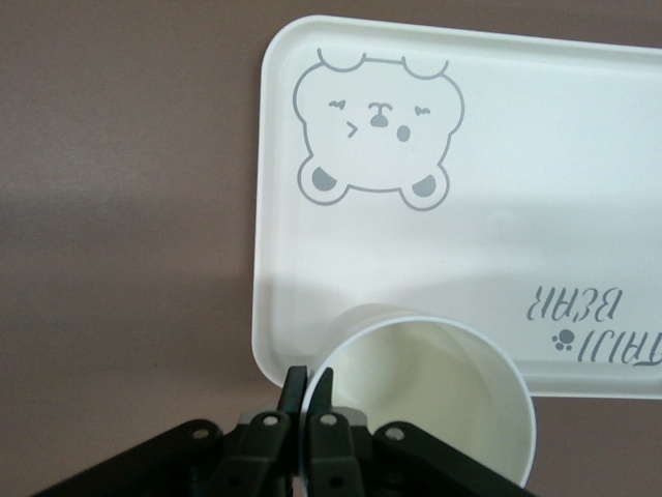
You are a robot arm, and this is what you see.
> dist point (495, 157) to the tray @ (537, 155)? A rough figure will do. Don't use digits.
three centimetres
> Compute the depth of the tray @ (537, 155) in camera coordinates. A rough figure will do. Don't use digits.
twenty-five centimetres
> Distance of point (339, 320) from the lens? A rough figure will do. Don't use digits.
twenty-five centimetres
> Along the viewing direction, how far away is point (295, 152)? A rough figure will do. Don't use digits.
twenty-four centimetres
